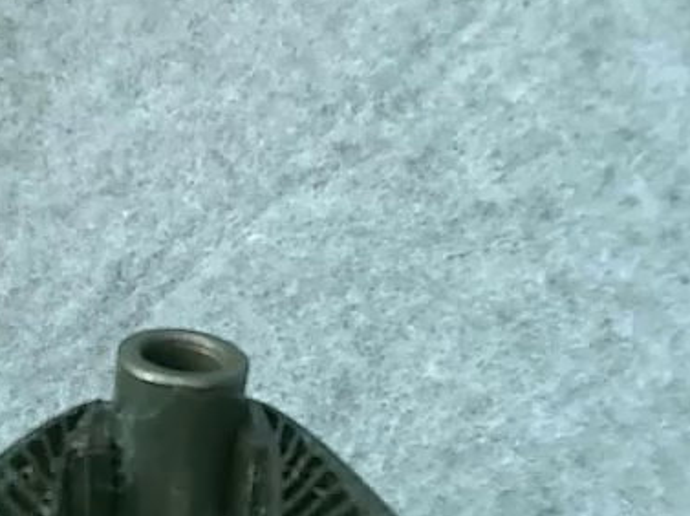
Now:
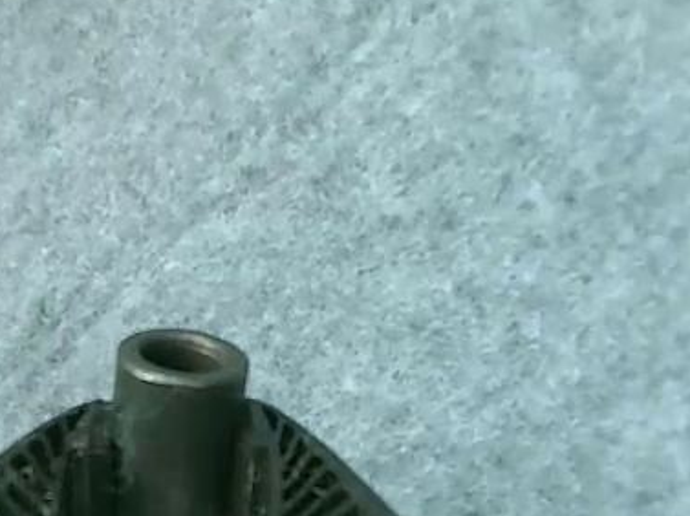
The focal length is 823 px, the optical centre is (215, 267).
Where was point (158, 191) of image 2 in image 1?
[246, 160]
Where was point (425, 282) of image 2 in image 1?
[517, 272]
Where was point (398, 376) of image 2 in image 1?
[482, 365]
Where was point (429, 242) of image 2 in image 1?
[523, 232]
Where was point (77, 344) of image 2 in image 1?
[152, 311]
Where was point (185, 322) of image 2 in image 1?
[264, 296]
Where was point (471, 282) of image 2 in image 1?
[565, 275]
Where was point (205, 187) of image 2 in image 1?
[295, 160]
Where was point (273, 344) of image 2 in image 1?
[355, 324]
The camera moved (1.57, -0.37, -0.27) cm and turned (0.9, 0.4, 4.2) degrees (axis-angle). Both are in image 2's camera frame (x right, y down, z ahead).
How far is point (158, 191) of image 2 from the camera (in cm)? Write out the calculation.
Same point in image 1: (246, 160)
Lens distortion: small
Corrected for the turn = (246, 160) rotated by (-0.9, -0.4, -4.2) degrees = (233, 171)
Parallax in x = 233 − 158 = 75 px
Pixels from centre = 233 − 215 = 18 px
Depth = (focal length × move right − pixels from centre × move ahead) ÷ parallax = (823 × 1.57 − 18 × (-0.27)) ÷ 75 = (1292.11 − (-4.86)) ÷ 75 = 1296.97 ÷ 75 = 17.3 cm
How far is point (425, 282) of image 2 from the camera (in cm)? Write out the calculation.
Same point in image 1: (517, 272)
Lens distortion: small
Corrected for the turn = (517, 272) rotated by (-0.9, -0.4, -4.2) degrees = (511, 263)
Parallax in x = 511 − 425 = 86 px
Pixels from centre = 511 − 215 = 296 px
Depth = (focal length × move right − pixels from centre × move ahead) ÷ parallax = (823 × 1.57 − 296 × (-0.27)) ÷ 86 = (1292.11 − (-79.92)) ÷ 86 = 1372.03 ÷ 86 = 16.0 cm
